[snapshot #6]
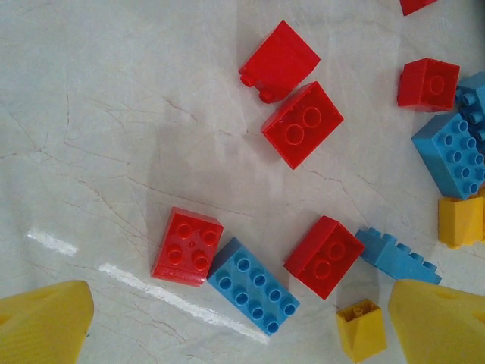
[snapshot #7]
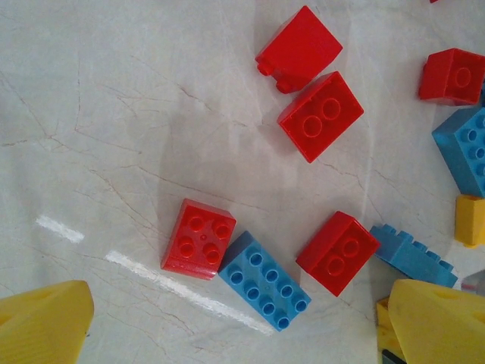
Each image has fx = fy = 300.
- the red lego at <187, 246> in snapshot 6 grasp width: 1.3 inches.
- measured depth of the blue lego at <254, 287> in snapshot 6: 7.7 inches.
